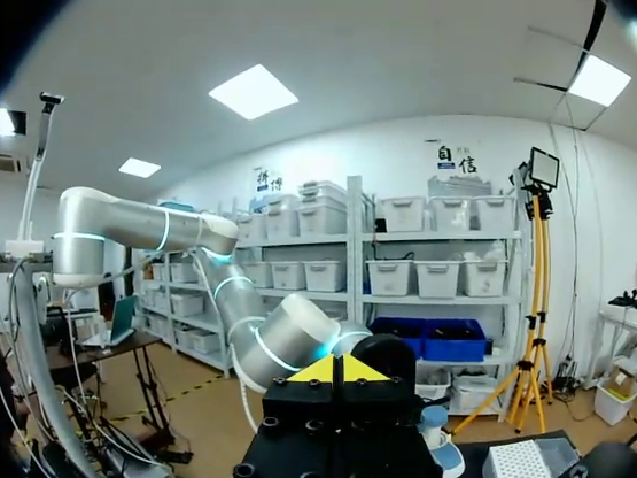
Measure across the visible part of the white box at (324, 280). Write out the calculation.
True span ≈ 22.6 cm
Endpoints: (324, 261), (324, 291)
Apparent span = 291 - 261 = 30 px
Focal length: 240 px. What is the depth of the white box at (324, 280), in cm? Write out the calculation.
Depth = focal length * true span / apparent span = 240 * 22.6 / 30 = 180.8 cm
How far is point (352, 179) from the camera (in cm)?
165.9
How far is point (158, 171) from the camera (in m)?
2.836
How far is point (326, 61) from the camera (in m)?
1.304
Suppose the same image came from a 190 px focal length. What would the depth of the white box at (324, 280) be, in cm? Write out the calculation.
Depth = focal length * true span / apparent span = 190 * 22.6 / 30 = 143.1 cm
